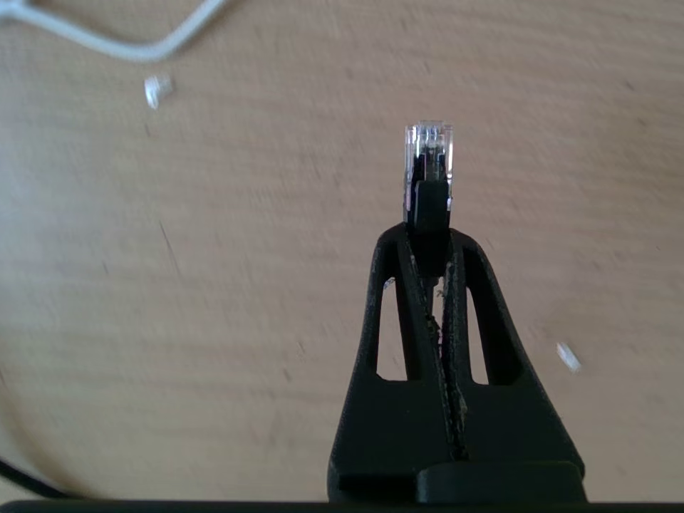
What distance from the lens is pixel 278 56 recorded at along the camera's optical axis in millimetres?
172

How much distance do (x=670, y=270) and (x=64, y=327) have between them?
0.261 metres

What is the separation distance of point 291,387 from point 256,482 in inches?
1.99

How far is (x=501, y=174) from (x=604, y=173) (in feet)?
0.141

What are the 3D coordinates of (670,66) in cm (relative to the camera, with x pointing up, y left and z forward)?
(7.4, -12.7, 16.5)

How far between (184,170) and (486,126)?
11.9 cm

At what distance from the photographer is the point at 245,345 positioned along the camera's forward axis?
7.92 inches

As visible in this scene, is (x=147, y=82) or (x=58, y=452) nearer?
(x=147, y=82)

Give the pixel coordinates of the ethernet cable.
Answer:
[427,174]

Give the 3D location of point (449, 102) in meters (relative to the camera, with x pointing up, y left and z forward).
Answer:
(0.059, -0.041, 0.172)

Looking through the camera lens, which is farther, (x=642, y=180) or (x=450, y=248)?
(x=642, y=180)

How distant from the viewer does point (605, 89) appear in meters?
0.168

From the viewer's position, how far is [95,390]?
0.208m

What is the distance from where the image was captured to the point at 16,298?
0.203m

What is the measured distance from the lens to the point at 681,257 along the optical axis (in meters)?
0.185

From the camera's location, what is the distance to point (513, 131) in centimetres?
17.5

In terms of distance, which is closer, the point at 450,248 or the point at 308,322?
the point at 450,248

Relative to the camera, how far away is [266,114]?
0.178m
